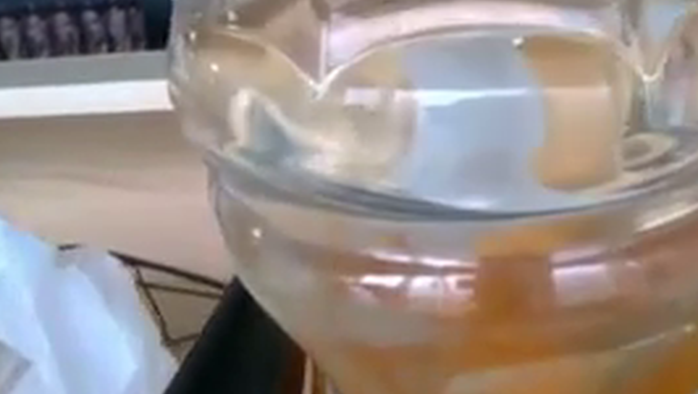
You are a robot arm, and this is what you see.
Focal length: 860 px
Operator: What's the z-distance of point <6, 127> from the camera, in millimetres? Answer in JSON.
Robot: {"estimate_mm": 702}
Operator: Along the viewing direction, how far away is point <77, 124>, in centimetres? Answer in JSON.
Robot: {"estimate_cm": 68.5}
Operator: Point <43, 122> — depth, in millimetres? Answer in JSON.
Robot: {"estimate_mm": 693}
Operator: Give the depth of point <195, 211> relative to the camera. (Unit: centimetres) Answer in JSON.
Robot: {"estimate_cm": 68.2}
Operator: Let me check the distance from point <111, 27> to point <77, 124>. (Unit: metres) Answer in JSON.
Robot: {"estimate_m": 1.485}
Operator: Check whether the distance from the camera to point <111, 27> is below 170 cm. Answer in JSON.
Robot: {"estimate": false}
